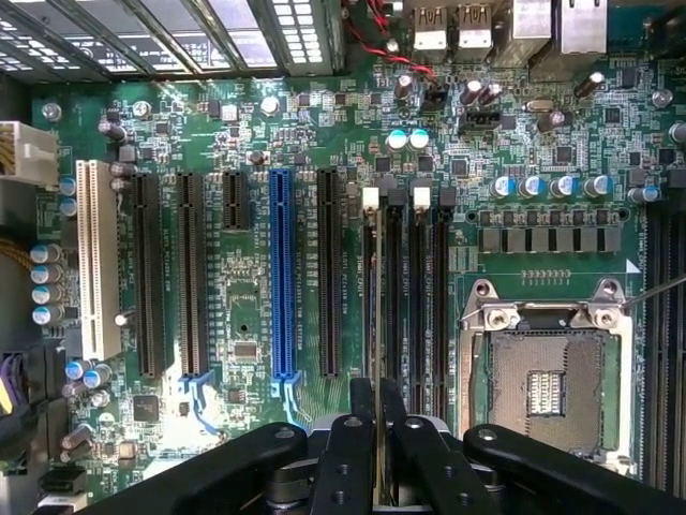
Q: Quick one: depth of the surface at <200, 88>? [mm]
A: 188
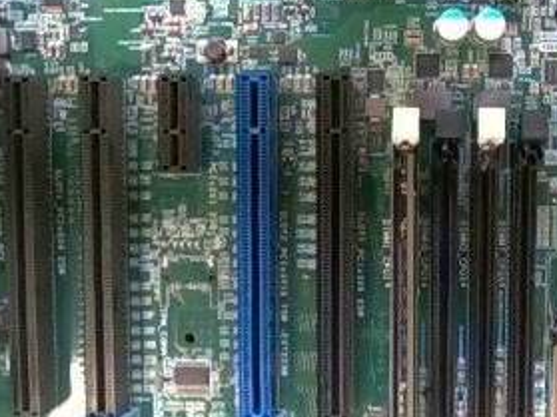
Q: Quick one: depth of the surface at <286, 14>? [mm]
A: 209
